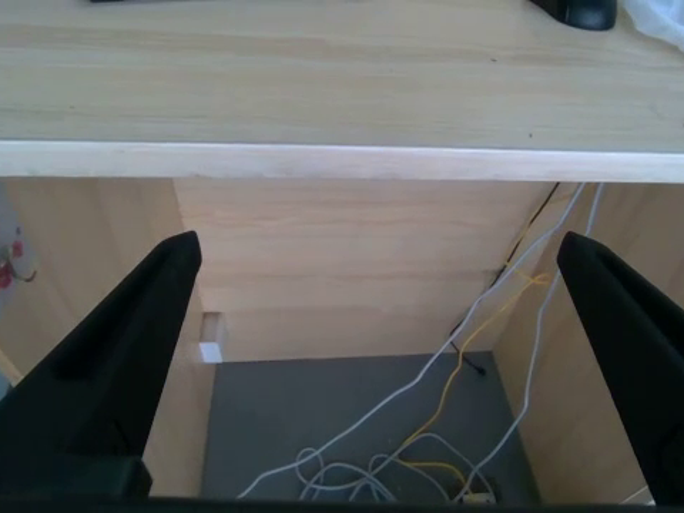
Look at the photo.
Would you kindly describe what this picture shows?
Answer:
The picture shows a view between two black gripper fingers of a light wooden desk, with several cables hanging down and lying tangled on the grey floor beneath it.
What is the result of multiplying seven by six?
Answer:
The result of multiplying seven by six is forty-two.
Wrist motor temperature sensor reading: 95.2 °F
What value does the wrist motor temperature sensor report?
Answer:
The wrist motor temperature sensor reports 95.2 °F.
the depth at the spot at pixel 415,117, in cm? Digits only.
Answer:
24.0
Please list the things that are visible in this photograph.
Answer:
A light wooden desk, white, yellow and black cables, a grey floor and two black gripper fingers are visible.
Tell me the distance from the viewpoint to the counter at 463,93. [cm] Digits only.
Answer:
25.7
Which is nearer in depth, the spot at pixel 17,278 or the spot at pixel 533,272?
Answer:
spot at pixel 17,278
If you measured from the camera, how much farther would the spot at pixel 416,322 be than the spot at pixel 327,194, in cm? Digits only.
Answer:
30.9
